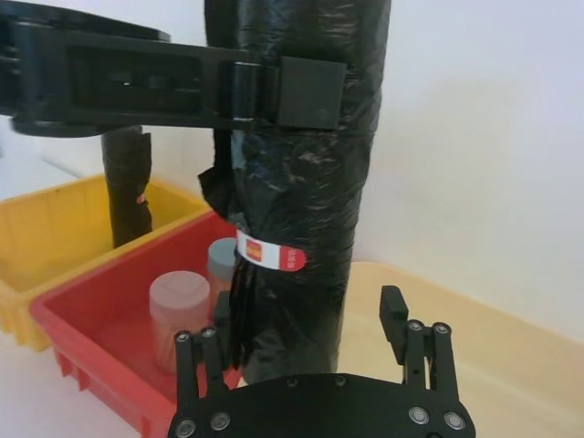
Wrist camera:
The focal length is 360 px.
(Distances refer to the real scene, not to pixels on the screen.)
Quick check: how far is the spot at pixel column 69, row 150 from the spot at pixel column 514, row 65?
0.642 m
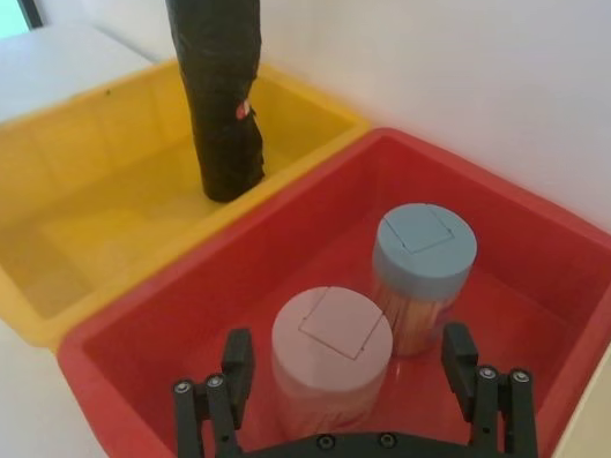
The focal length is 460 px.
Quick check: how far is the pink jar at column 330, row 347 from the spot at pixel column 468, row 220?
0.154 m
